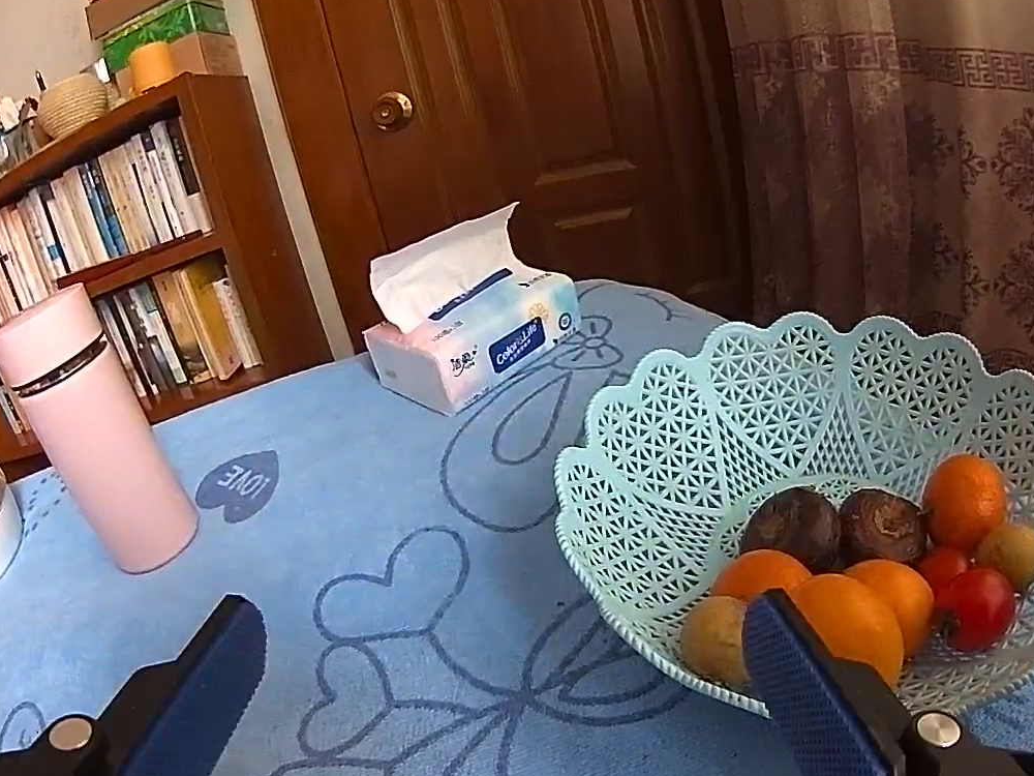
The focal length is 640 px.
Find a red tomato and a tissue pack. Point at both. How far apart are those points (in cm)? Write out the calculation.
Red tomato: at (977, 604), depth ≈ 15.2 cm
Tissue pack: at (500, 319), depth ≈ 40.8 cm
Offset across the image ≈ 19.4 cm
Depth offset = 40.8 − 15.2 = 25.6 cm
Straight-line distance = √(offset across the image² + depth offset²) = √(19.4² + 25.6²) = 32.1 cm
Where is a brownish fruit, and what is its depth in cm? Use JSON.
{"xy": [799, 525], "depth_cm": 21.1}
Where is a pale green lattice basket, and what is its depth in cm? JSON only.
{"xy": [702, 436], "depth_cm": 28.9}
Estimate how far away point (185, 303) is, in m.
1.012
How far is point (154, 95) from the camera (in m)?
0.774
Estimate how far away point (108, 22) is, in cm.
78.5
